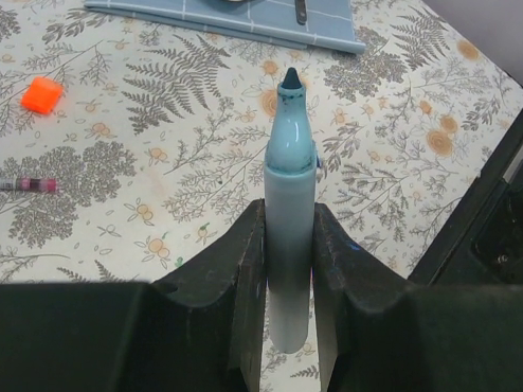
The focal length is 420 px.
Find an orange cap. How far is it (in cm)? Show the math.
Position in the image: (43, 92)
Edges: (34, 110), (49, 79)
Span in the image = sqrt((49 - 34)**2 + (110 - 79)**2) = 34 px
Physical span ~ 3.3 cm
Depth = focal length * physical span / span in the image = 420 * 3.3 / 34 = 40.8 cm
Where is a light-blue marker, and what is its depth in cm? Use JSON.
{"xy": [291, 157], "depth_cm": 10.6}
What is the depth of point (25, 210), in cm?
34.7
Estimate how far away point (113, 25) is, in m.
0.47
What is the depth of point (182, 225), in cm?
38.3
